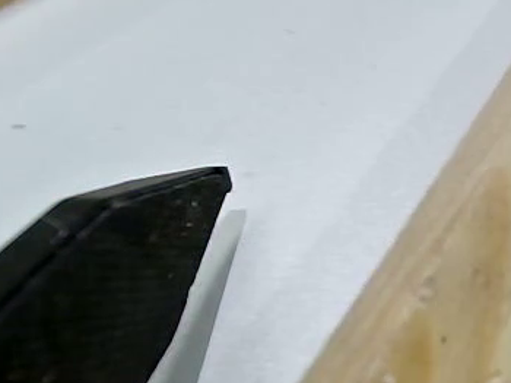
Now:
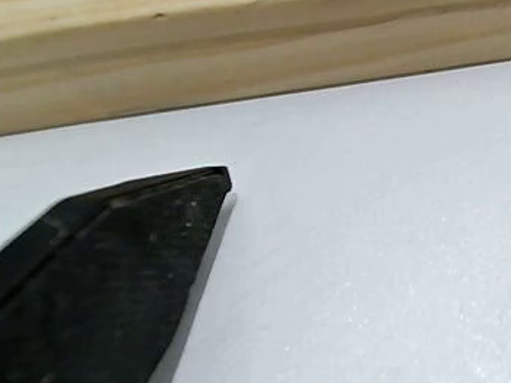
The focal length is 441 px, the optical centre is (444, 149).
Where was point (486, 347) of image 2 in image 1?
out of view
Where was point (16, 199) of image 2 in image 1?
out of view
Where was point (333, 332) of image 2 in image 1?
out of view
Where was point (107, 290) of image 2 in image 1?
on the gripper
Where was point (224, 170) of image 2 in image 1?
on the gripper
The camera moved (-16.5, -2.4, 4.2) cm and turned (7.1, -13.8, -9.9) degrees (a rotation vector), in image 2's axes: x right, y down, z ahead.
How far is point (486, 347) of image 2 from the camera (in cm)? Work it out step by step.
Same point in image 1: out of view, so can't triangulate
Estimated depth: about 7.8 cm
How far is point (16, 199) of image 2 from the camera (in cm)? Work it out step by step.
Same point in image 1: out of view, so can't triangulate
Estimated depth: about 9.9 cm
